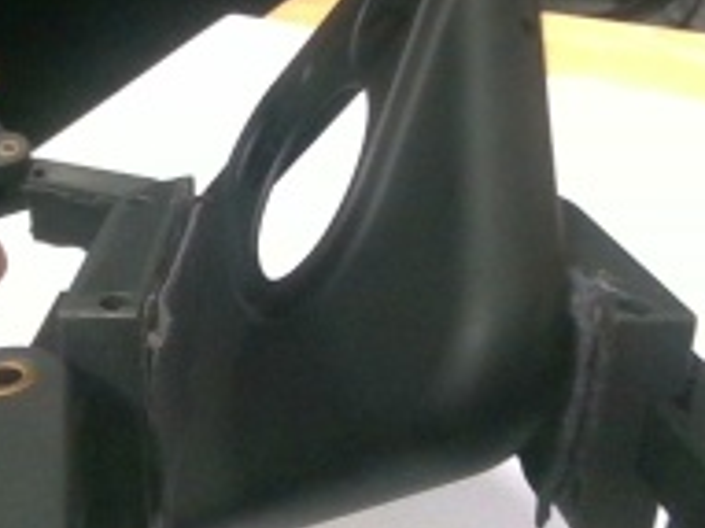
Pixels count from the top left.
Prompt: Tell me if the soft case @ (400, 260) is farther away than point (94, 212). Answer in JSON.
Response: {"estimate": false}

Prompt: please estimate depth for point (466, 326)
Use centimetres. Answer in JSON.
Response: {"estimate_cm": 8.1}

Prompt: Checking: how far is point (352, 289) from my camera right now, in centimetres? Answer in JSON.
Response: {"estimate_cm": 9.4}

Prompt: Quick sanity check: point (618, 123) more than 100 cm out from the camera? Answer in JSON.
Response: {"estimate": false}

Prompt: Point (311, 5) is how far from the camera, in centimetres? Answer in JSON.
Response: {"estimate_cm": 67.1}

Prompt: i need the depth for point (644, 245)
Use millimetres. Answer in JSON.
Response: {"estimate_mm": 369}

